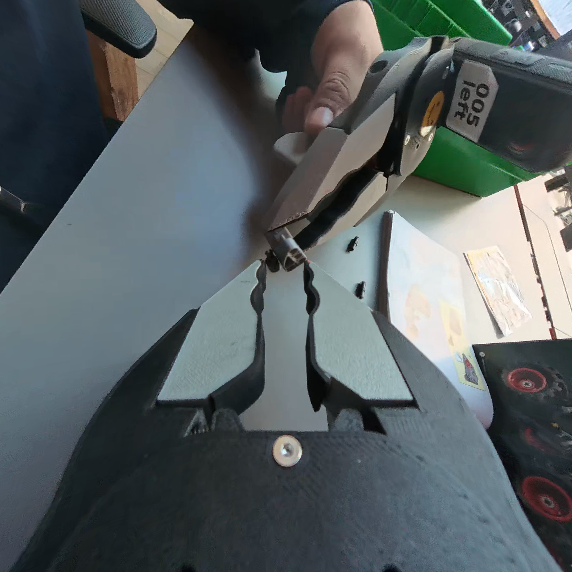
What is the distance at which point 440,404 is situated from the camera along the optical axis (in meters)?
0.06

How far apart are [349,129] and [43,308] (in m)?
0.18

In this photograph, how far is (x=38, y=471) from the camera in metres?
0.10

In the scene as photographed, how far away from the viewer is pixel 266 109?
0.749 ft

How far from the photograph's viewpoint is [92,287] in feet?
0.42

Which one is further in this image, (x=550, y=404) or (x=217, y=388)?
(x=550, y=404)

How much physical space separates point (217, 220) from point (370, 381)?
14.7 cm

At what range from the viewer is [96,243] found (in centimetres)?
13.5

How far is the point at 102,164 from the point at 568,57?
181.5cm

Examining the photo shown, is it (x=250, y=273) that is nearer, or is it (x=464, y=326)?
(x=250, y=273)

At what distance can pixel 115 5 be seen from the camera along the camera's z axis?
0.918 feet

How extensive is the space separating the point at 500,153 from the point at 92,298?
0.851ft

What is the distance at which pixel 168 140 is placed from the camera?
173mm

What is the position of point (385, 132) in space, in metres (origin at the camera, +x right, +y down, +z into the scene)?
(0.060, -0.093, 0.145)

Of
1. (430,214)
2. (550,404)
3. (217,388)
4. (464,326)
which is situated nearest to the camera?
(217,388)

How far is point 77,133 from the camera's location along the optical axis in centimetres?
16.2

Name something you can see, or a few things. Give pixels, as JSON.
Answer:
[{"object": "short black pin", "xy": [270, 263]}]

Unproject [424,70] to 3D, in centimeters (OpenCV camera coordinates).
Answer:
(7.7, -11.9, 13.3)
